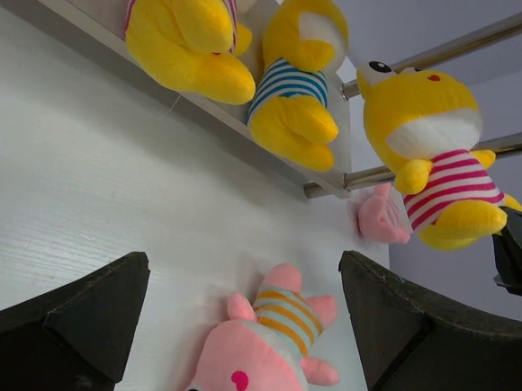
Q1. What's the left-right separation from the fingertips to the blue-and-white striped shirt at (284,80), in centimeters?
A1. Roughly 3.1 centimeters to the right.

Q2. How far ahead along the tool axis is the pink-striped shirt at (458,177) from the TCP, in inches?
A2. About 5.3 inches.

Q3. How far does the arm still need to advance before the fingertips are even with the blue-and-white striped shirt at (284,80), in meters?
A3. Something like 0.216 meters.

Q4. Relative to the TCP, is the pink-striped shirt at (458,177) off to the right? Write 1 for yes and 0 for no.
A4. 1

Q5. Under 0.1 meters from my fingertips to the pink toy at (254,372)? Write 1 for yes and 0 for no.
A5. 0

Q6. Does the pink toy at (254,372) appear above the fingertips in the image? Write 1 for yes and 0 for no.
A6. 0.

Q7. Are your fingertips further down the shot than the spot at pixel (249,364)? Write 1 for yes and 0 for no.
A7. 0.

